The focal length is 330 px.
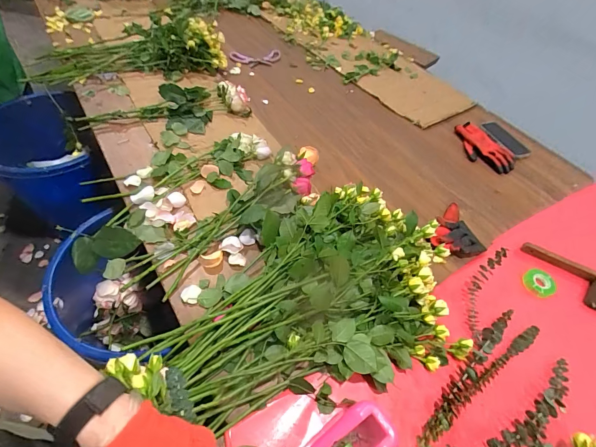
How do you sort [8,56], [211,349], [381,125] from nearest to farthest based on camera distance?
[211,349] < [381,125] < [8,56]

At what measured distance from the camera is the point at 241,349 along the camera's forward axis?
1.881 feet

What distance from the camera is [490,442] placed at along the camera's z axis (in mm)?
517

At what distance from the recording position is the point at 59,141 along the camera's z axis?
5.126ft

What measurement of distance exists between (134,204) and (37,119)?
1184 mm

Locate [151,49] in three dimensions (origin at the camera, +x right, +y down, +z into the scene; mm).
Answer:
(-537, -635, 1221)

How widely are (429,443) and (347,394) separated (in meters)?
0.140

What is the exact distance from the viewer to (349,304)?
0.601 meters

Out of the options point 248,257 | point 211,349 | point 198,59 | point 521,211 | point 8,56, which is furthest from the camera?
point 8,56

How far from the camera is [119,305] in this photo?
3.489 feet

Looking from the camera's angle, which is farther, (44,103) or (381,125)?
(44,103)

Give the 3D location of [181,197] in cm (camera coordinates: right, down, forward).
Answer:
(-28.2, -6.2, 80.8)

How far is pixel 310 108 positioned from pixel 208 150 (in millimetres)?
389

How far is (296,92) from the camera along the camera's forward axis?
3.877 feet

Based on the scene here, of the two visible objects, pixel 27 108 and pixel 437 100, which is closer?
pixel 437 100

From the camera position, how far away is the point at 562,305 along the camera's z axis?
70.0 centimetres

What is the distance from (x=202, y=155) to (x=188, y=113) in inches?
7.41

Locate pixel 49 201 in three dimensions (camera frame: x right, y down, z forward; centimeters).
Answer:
(-98.5, -8.9, 132.3)

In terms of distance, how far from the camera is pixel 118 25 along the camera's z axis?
4.753 feet

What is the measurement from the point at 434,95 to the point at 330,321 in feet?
2.911

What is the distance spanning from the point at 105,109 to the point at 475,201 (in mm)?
1143

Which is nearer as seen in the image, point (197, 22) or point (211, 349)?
point (211, 349)

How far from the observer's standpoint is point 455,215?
81.6 cm
